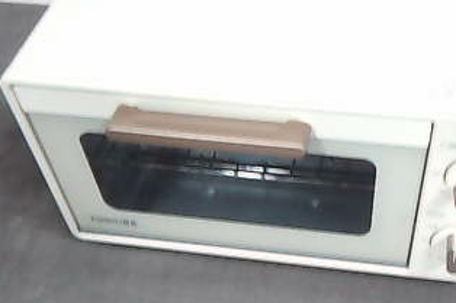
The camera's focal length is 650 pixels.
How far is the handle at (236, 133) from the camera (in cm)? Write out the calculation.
Physical span ≈ 13.5 cm
Opposite edges: (110, 123), (308, 140)
Span in the image = √((308 - 110)² + (140 - 123)²) = 199 px
Distance from the camera = focal length · physical span / span in the image = 650 · 13.5 / 199 = 44.1 cm
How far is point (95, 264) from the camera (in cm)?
59.5
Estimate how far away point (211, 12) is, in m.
0.496
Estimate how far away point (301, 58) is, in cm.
46.1
